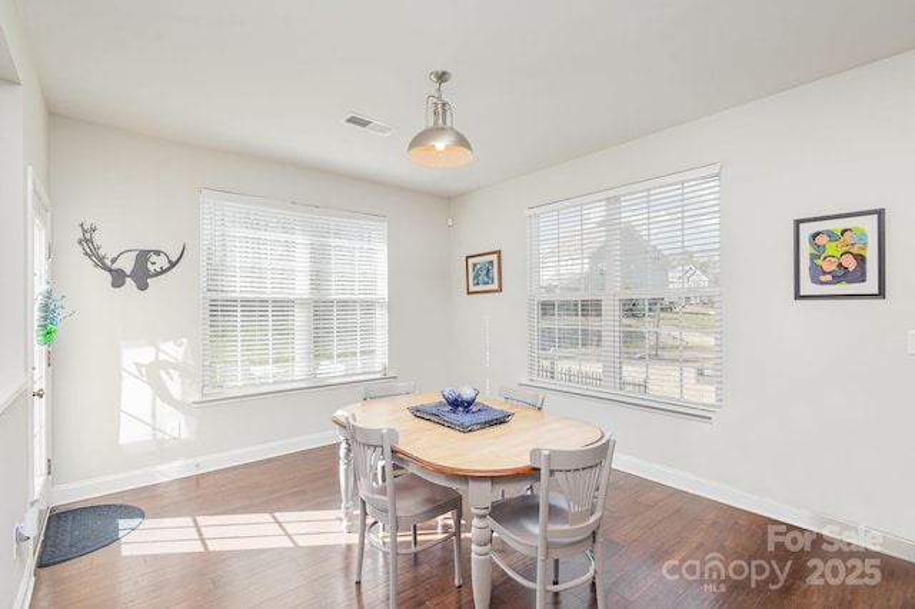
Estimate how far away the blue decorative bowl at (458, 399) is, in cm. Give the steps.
Edge pixels: (441, 395), (478, 395)
Physical size ~ 22.4 cm
Apparent size = 478 - 441 = 37 px
Focal length ~ 440 px
Distance = focal length * physical size / apparent size = 440 * 22.4 / 37 = 266.4 cm
